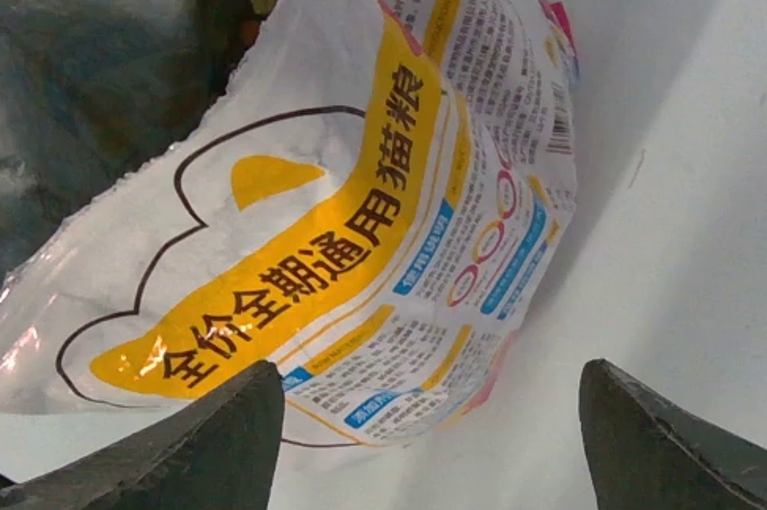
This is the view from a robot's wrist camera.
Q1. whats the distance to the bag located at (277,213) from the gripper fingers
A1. 6.1 cm

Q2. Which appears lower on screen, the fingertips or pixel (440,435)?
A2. pixel (440,435)

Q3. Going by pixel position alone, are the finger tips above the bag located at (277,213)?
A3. no

